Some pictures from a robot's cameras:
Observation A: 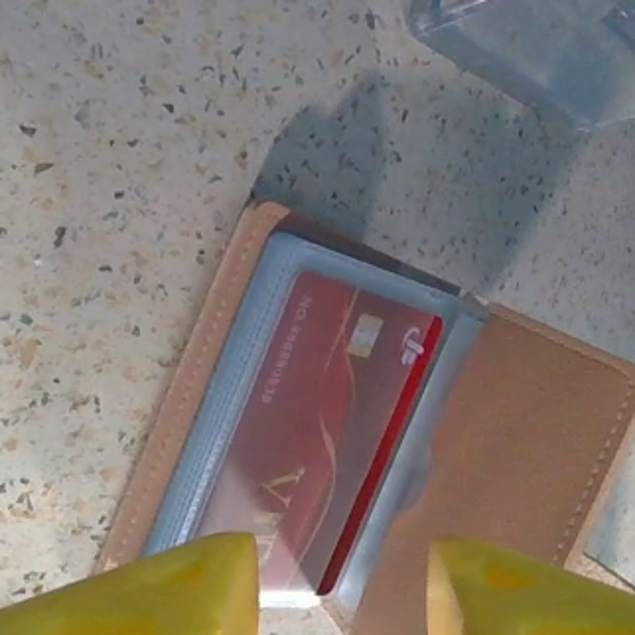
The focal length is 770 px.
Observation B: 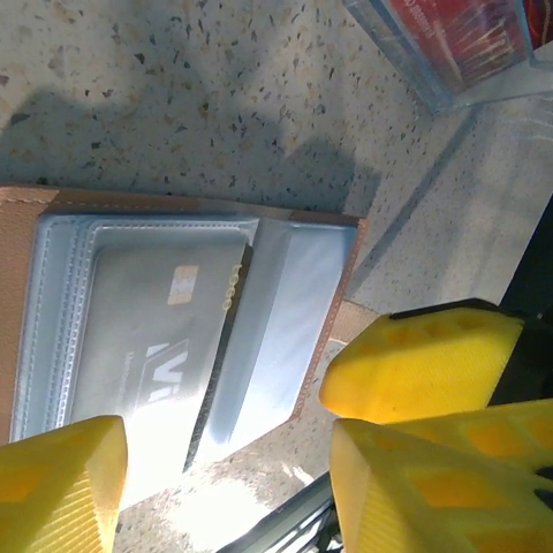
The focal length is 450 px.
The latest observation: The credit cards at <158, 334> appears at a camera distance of 121 millimetres.
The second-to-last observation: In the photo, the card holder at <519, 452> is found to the right of the gripper.
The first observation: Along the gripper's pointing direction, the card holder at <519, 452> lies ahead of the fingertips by 76 millimetres.
